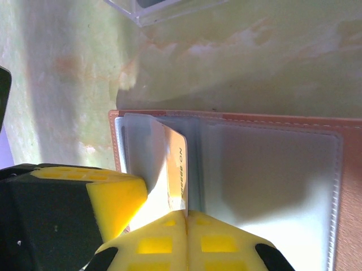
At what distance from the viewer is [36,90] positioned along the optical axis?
0.929 ft

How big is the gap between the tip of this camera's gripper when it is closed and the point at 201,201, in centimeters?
3.1

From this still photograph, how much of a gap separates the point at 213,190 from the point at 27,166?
0.11 meters

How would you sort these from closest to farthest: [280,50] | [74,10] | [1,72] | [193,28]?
[280,50] < [193,28] < [1,72] < [74,10]

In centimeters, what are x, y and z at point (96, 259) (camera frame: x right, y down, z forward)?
(-2.3, 3.3, 5.8)

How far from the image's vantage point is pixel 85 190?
108 millimetres

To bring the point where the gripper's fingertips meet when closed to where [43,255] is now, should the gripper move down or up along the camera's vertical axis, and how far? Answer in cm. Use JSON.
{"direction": "down", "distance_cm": 2.1}

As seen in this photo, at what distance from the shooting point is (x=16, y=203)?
101mm

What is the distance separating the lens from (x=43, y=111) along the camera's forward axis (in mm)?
280

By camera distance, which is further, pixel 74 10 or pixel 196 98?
pixel 74 10

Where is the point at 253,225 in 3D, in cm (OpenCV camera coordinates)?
(3.5, 4.4, 10.7)

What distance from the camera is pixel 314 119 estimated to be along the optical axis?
81 mm

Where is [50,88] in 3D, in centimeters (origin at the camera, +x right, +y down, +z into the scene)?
(-15.1, -5.4, 24.9)

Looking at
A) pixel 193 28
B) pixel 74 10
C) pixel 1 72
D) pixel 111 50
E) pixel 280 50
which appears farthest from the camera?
pixel 74 10

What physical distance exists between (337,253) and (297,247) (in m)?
0.01

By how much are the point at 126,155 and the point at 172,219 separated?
0.08 meters

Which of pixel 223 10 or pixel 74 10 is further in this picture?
pixel 74 10

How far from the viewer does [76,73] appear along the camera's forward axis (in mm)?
198

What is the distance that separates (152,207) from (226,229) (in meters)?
0.09

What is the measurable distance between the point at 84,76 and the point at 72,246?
0.14 meters

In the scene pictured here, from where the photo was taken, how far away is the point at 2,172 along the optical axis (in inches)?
4.85

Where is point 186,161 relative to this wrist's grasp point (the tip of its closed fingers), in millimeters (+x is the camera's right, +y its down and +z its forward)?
(0, -25, 9)

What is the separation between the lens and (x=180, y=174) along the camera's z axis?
0.11 meters

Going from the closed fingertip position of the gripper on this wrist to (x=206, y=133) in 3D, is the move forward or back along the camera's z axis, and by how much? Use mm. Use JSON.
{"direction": "forward", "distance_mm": 20}

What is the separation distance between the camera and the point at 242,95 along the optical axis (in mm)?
99

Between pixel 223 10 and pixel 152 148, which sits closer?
pixel 223 10

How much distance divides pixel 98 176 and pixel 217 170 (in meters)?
0.07
